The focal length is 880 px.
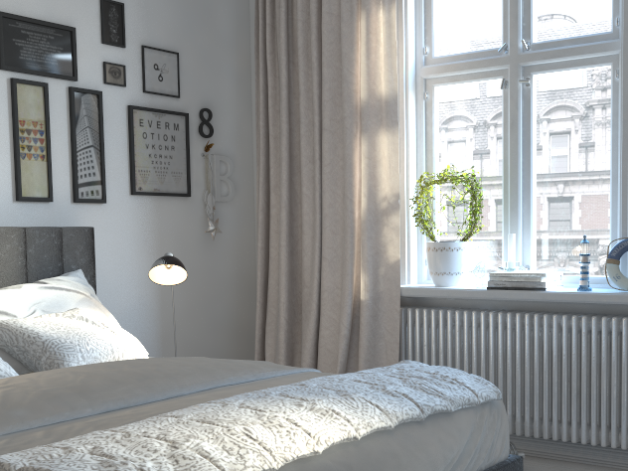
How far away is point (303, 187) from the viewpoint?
4365mm

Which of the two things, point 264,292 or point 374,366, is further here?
point 264,292

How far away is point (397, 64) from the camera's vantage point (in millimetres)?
4291

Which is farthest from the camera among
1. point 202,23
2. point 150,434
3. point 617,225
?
point 202,23

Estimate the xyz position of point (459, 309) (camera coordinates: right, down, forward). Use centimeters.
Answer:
(66, 34, 397)

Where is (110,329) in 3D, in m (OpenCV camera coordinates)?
(-0.75, 0.35, 3.33)

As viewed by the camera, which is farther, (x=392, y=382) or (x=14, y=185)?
(x=14, y=185)

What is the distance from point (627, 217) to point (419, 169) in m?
1.11

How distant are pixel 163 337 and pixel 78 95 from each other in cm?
120

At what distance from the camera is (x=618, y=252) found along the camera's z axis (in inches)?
139

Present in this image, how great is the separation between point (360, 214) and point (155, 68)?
3.98 feet

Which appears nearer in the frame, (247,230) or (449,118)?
(449,118)

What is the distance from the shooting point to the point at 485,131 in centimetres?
416

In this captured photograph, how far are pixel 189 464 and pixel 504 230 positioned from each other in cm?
270

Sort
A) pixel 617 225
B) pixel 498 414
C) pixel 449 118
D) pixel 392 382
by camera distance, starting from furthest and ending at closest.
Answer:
pixel 449 118, pixel 617 225, pixel 498 414, pixel 392 382

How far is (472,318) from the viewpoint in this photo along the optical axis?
3.90 metres

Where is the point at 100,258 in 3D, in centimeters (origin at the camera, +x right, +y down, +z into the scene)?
(-97, 11, 412)

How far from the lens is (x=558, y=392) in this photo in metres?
3.67

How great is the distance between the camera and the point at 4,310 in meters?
3.37

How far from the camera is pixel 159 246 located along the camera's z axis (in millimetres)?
4393

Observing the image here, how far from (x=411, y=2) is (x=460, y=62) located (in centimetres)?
39

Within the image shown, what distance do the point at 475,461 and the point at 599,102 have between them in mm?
2017

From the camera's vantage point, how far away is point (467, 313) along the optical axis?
3918 millimetres
